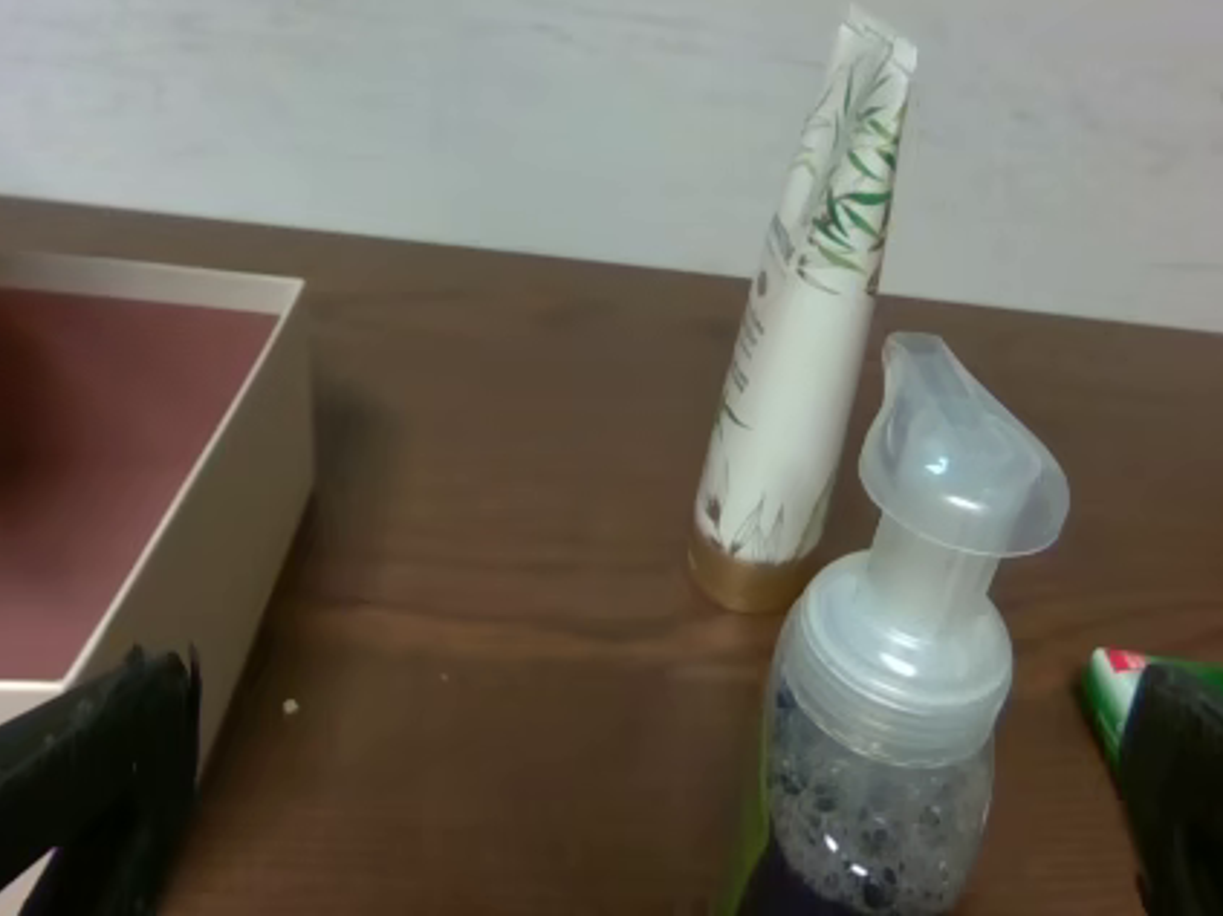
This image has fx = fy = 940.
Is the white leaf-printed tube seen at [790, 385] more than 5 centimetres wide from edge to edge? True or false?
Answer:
false
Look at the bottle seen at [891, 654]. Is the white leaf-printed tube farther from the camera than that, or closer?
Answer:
farther
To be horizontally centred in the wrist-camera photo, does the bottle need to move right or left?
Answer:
left
